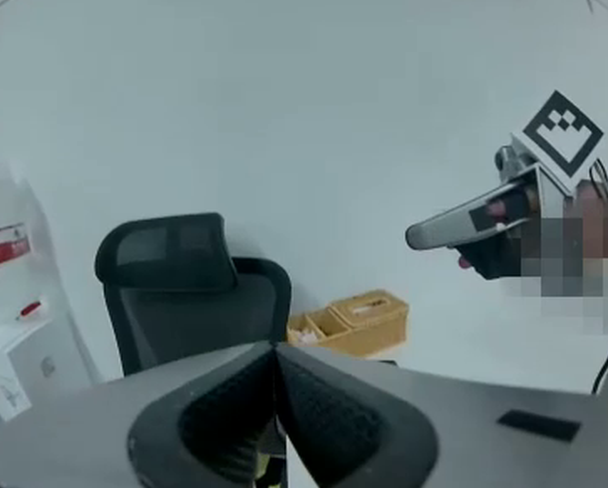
[request] Tell me how far into the scene the surface at (456, 131) sits, measured from the camera. Use centimetres. Use a full sentence.
[reply] The surface at (456, 131) is at a depth of 68.4 centimetres.
[request] When you look at this photo, can you tell me which of the two, the surface at (226, 118) or the surface at (416, 242), is positioned farther away from the camera that took it? Use a full sentence.
[reply] Between the surface at (226, 118) and the surface at (416, 242), the one lying at greater depth is the surface at (226, 118).
[request] the camera and the surface at (158, 138) less than 40 centimetres apart? (Y/N)
[reply] N
[request] depth from camera for the surface at (235, 252)
Use centimetres. Use a full sentence.
[reply] The surface at (235, 252) is at a depth of 70.2 centimetres.
